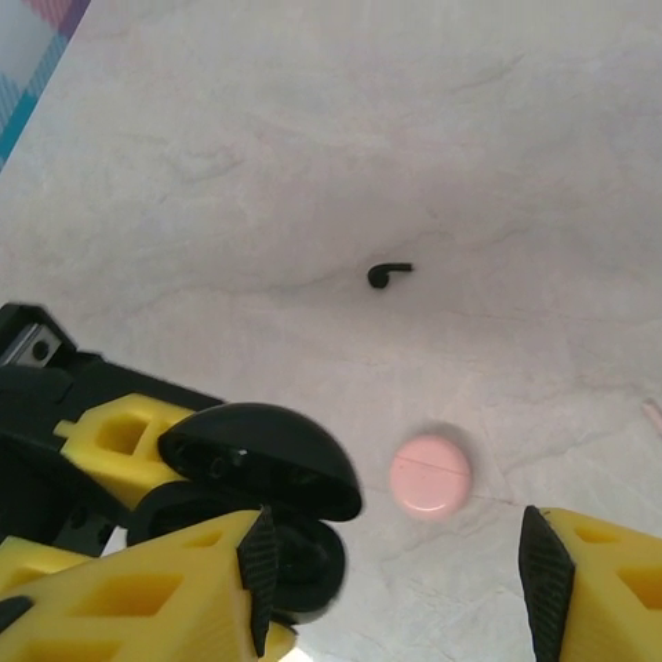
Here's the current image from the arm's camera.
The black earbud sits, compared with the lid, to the right in the photo.
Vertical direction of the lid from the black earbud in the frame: down
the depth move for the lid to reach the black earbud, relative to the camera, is farther
